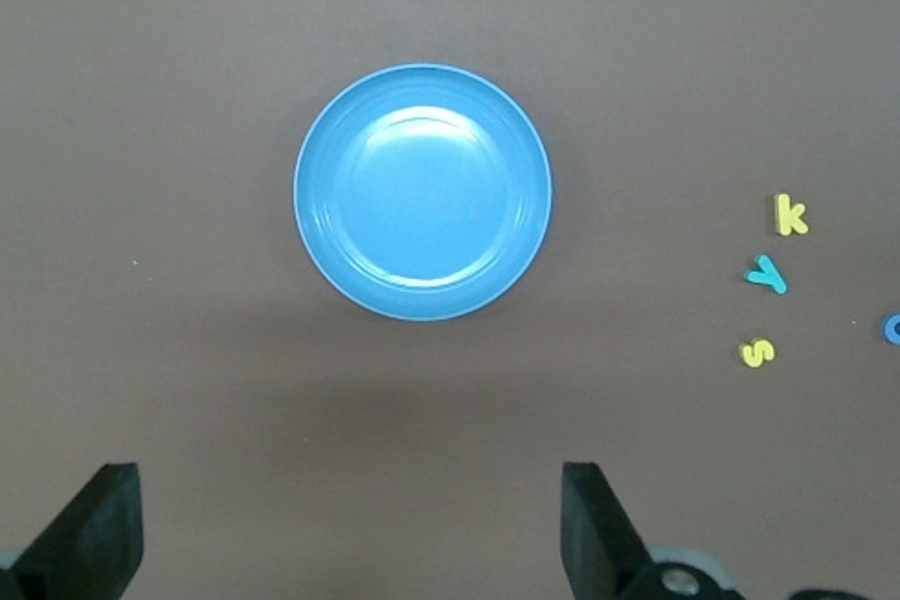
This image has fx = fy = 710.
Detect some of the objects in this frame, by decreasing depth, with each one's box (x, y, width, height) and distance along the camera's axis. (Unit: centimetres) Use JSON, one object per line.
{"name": "yellow letter", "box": [740, 339, 35, 30], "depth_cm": 57.1}
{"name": "blue plate", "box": [294, 64, 257, 257], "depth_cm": 56.4}
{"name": "blue letter", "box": [744, 255, 44, 39], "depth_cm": 56.3}
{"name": "yellow letter", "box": [775, 193, 33, 44], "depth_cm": 56.0}

